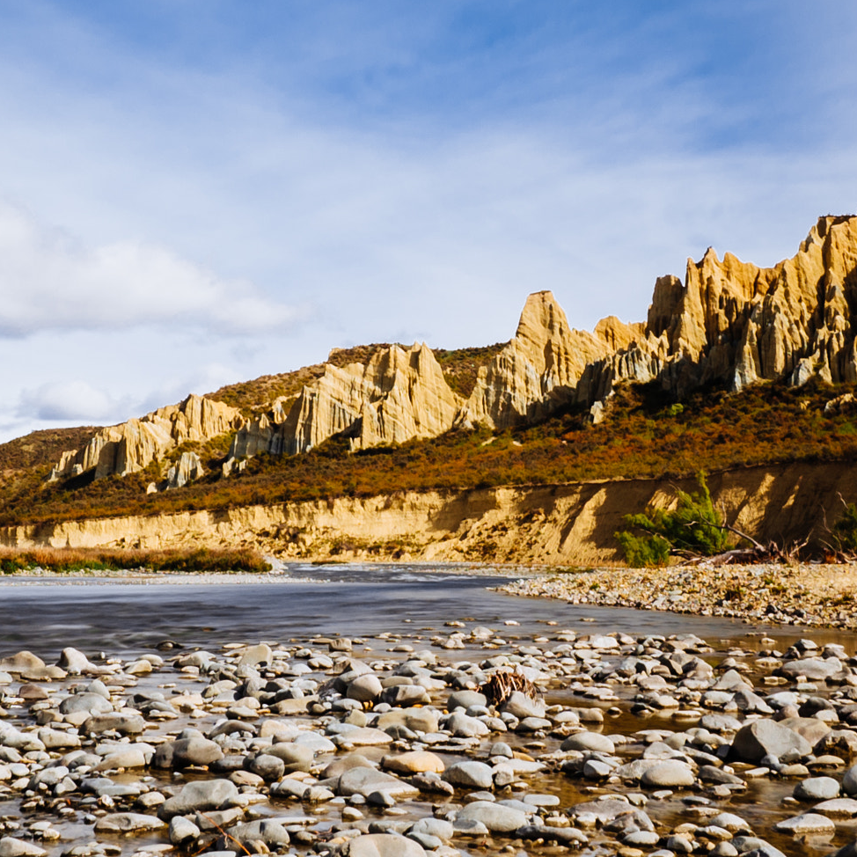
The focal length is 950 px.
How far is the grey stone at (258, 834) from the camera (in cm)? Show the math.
Edges: (234, 839), (287, 831)
Real size ≈ 33.4 cm
Apparent size = √((287 - 234)² + (839 - 831)²) = 54 px
Distance from the camera = focal length · real size / apparent size = 950 · 33.4 / 54 = 587.6 cm
